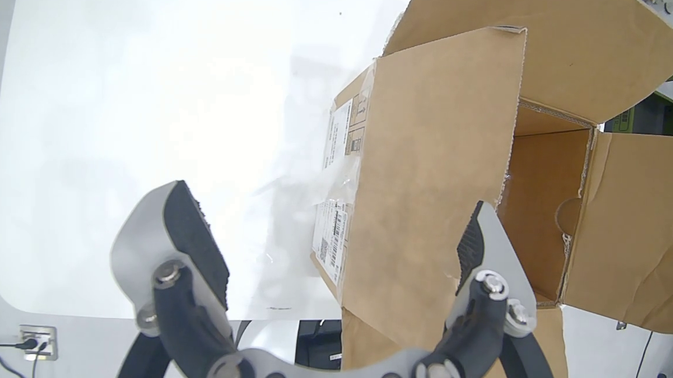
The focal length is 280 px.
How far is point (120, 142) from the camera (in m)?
0.335
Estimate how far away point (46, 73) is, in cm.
30.5
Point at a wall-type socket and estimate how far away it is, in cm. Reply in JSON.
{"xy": [42, 339], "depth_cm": 81.4}
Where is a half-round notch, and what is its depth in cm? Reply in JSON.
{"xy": [566, 218], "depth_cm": 35.2}
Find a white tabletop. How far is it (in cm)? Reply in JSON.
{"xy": [166, 84], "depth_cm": 34.4}
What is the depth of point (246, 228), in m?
0.386
